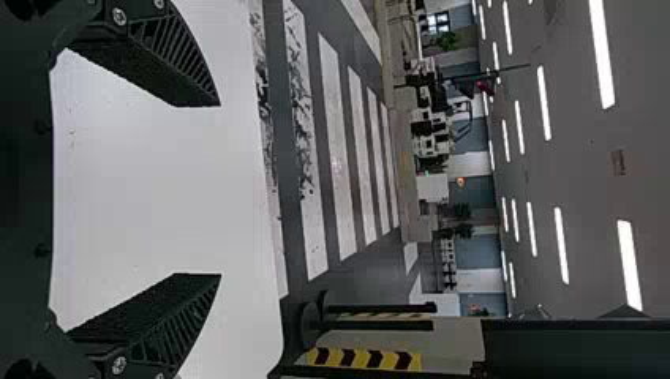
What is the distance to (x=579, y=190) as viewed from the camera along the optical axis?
460.0 cm

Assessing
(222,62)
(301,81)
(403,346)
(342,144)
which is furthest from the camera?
(342,144)

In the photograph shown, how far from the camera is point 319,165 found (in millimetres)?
3046

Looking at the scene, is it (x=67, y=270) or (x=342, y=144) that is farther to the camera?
(x=342, y=144)

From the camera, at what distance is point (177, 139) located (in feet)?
1.674

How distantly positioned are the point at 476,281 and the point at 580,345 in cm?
1319.8

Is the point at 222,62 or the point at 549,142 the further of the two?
the point at 549,142

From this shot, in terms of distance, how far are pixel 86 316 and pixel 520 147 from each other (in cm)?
895.4

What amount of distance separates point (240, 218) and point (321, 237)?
7.533ft

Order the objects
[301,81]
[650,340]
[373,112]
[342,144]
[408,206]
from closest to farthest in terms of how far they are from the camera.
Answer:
[650,340] < [301,81] < [342,144] < [373,112] < [408,206]

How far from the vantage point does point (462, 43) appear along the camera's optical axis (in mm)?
13417

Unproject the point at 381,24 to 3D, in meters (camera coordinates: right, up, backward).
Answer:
(0.788, 3.139, -6.549)

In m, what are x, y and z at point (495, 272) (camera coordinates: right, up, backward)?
(5.972, -3.258, -13.175)

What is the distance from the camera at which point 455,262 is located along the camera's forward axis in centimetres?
1361.7

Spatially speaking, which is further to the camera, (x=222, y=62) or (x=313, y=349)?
(x=313, y=349)

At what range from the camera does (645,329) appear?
1.282 metres

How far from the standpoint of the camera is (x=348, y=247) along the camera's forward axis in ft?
11.587

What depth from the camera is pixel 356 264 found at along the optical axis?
147.35 inches

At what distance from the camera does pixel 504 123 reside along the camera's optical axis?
9740 mm

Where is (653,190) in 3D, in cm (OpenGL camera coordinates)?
(264.7, -1.9, -287.9)

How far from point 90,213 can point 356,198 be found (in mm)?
3610

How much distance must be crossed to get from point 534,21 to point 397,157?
3.320m

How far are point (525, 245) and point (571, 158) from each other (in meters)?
4.661
